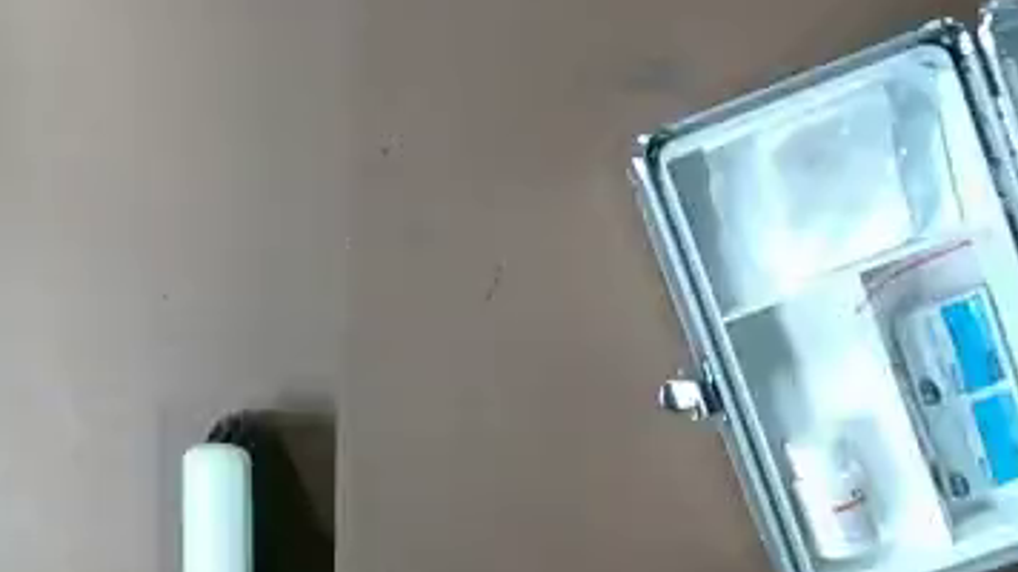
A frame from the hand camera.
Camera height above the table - 635 millimeters.
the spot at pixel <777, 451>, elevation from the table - 85 millimeters.
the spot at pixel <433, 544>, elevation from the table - 0 millimeters.
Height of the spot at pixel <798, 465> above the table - 92 millimeters.
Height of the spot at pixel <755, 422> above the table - 97 millimeters.
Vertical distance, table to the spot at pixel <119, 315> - 0 millimeters.
